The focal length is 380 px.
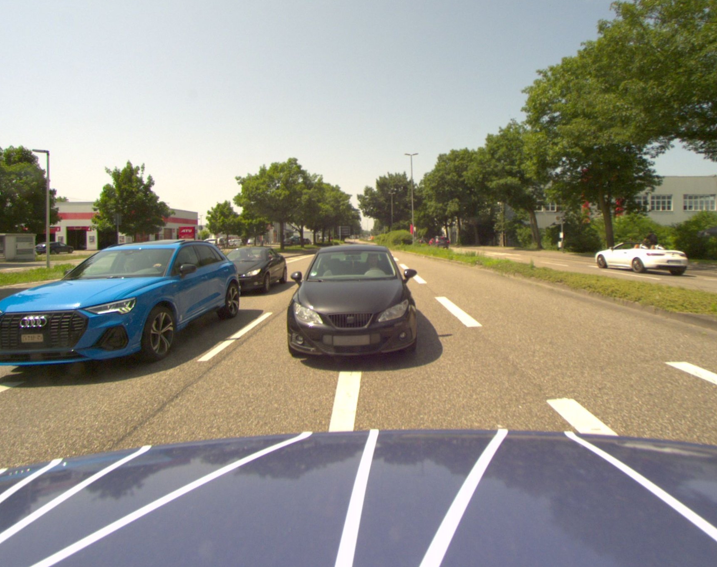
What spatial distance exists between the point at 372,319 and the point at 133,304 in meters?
2.98

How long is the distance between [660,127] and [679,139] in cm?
106

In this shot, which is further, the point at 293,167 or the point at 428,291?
the point at 293,167

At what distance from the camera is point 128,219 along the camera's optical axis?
113 feet

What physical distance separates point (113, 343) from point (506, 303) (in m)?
7.76

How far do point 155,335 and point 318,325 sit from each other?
7.72ft

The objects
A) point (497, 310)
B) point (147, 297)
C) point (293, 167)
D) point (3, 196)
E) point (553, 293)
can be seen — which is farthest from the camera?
point (293, 167)

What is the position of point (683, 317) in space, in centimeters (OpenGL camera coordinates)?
(536, -55, -613)

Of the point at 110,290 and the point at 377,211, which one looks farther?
the point at 377,211

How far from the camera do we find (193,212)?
75.6 meters

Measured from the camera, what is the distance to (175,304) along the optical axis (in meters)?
5.69

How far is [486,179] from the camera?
39.1 metres

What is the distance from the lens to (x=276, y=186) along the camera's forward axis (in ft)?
147

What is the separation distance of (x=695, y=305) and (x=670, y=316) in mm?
631

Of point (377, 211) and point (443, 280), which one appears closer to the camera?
point (443, 280)

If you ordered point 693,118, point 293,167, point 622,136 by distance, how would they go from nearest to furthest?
point 693,118 → point 622,136 → point 293,167

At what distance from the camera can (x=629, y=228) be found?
42.0 metres

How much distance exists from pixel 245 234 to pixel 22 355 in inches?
2702

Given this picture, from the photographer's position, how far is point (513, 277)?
13157 mm

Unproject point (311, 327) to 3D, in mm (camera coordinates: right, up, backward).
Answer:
(-552, -503, -4646)

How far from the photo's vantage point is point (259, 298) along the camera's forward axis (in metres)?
11.4

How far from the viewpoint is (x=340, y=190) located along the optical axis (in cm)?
7836

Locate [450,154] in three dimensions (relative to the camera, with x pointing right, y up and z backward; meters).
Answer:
(15.49, 21.58, -60.90)
